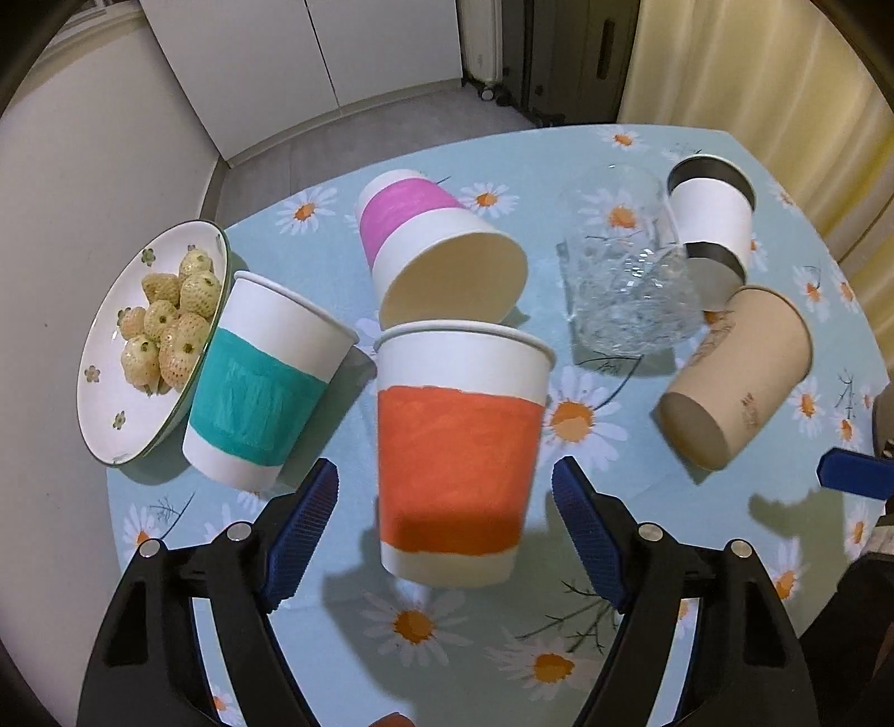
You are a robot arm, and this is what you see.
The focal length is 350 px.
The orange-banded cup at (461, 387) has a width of 5.8 cm.
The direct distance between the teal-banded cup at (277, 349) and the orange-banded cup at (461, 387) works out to 7.9 cm.
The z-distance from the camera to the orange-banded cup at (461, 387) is 11.2 cm.
